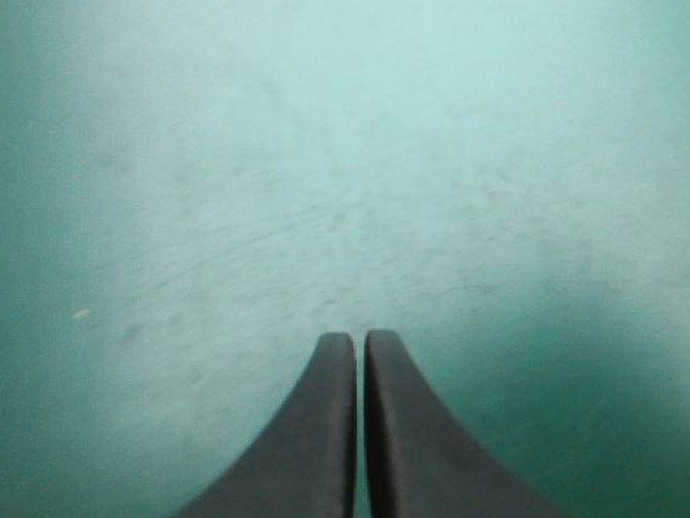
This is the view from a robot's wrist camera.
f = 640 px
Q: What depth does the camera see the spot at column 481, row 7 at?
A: about 38.7 centimeters
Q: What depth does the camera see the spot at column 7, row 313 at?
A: about 26.9 centimeters
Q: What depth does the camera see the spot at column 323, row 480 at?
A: about 7.3 centimeters
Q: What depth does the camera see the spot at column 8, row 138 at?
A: about 28.9 centimeters
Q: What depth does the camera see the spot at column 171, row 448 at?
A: about 27.3 centimeters
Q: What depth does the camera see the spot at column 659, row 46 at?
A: about 38.7 centimeters
